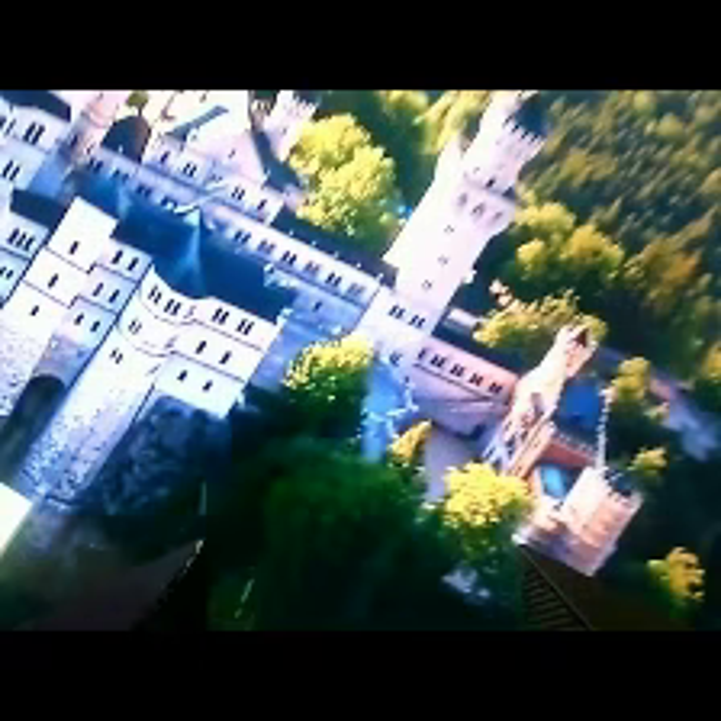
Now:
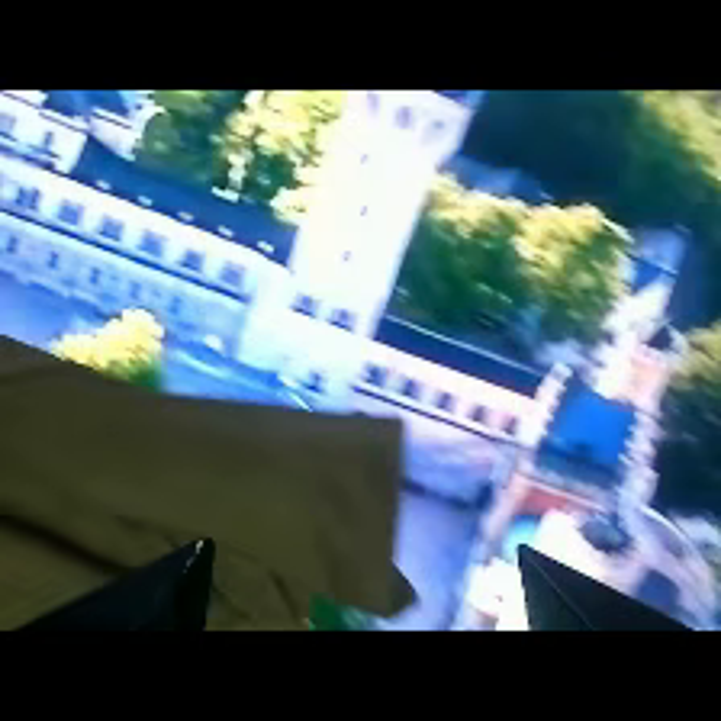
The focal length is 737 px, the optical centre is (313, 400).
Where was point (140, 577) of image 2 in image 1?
on the gripper
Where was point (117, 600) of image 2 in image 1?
on the gripper
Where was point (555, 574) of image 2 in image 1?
on the gripper
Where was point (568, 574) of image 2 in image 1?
on the gripper
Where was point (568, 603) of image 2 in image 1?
on the gripper
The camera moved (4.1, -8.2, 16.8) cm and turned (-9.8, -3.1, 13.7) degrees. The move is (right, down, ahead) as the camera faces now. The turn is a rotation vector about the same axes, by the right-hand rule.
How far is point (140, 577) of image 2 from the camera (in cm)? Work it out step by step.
Match in image 1: it moves with the camera, so can't triangulate
Estimated depth ≈ 16.3 cm
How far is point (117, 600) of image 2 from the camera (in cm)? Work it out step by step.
Match in image 1: it moves with the camera, so can't triangulate
Estimated depth ≈ 14.8 cm
